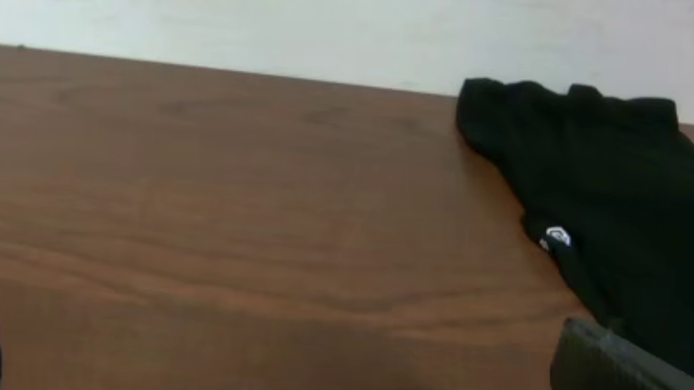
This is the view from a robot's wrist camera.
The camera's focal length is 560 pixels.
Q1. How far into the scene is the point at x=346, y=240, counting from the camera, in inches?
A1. 15.6 inches

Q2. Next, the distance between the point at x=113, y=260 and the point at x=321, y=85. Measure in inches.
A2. 12.9 inches

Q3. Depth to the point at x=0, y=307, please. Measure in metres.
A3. 0.293 metres

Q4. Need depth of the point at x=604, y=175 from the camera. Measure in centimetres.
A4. 48.8 centimetres

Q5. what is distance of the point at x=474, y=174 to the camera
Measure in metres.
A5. 0.496 metres

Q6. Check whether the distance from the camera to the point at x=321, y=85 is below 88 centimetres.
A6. yes

